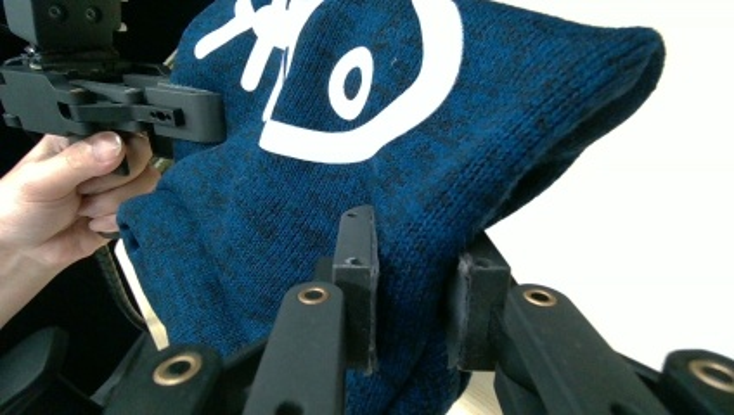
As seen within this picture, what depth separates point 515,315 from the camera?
65mm

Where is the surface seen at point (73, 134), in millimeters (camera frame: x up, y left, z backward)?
(39, 155, -197)

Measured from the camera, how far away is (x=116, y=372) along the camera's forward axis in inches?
47.16

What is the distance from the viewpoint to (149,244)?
0.165 meters

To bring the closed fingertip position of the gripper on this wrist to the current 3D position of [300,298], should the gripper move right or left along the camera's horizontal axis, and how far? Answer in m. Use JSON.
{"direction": "left", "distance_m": 0.020}

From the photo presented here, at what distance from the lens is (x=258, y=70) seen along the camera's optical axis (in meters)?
0.173

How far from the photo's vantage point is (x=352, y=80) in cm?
11.8

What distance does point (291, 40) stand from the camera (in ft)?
0.464

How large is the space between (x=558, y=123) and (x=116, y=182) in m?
0.253

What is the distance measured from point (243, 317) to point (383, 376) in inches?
2.50

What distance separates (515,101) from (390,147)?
33 mm

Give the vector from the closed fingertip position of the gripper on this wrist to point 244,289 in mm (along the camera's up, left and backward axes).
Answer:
(-22, 51, -18)

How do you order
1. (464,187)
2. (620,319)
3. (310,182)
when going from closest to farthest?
(464,187) < (310,182) < (620,319)

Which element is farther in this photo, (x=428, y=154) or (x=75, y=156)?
(x=75, y=156)

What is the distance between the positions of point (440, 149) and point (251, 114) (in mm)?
121

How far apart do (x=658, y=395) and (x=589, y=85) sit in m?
0.052

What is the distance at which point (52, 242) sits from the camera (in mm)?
249

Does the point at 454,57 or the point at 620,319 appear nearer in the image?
the point at 454,57

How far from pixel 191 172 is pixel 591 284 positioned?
219 millimetres

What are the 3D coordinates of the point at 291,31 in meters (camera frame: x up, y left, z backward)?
(0.068, 0.029, -0.145)

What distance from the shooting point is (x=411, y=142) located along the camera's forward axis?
0.094 metres

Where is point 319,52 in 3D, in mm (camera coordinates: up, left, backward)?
(53, 16, -128)

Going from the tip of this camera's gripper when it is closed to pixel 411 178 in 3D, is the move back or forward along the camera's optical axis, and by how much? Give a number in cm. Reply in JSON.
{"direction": "back", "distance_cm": 2.4}

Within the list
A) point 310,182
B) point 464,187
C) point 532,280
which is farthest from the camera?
point 532,280

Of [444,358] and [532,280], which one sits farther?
[532,280]

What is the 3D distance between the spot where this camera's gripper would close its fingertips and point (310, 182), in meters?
0.033

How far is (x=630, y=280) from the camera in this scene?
0.197 metres
